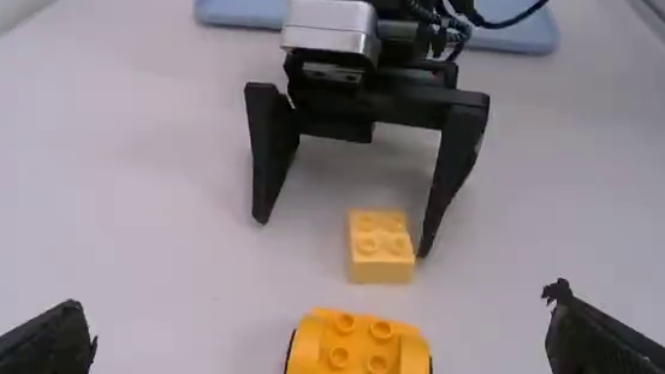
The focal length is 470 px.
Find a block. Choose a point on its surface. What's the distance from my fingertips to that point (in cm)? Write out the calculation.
Where the fingertips would meet: pixel (319, 324), depth ~ 9.5 cm
Block: pixel (383, 257), depth ~ 24.3 cm
Forward = object depth - fingertip depth = 24.3 - 9.5 = 14.8 cm
Right of the fingertips ~ 3.4 cm
Down from the fingertips ~ 1.9 cm
Straight-line distance = sqrt(forward**2 + right**2 + down**2) = sqrt(14.8**2 + 3.4**2 + 1.9**2) = 15.3 cm
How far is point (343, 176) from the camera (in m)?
0.317
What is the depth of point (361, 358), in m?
0.195
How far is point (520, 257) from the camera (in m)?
0.267
